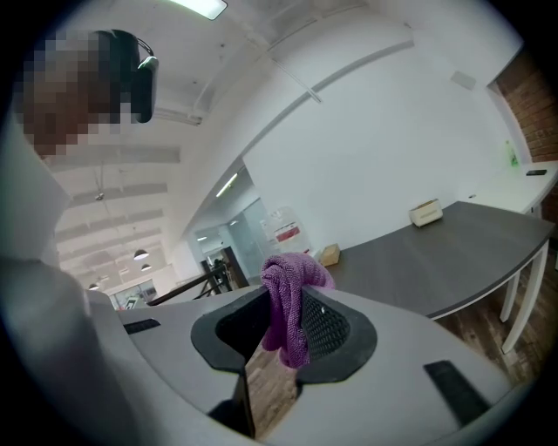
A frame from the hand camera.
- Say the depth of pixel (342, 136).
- approx. 90.2 centimetres
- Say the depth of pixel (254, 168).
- approx. 144.0 centimetres
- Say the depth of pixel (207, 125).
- approx. 173.2 centimetres
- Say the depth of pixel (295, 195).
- approx. 123.1 centimetres
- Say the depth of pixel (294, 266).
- approx. 10.5 centimetres
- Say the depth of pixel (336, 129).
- approx. 90.8 centimetres
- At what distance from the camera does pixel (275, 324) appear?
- approx. 9.2 centimetres
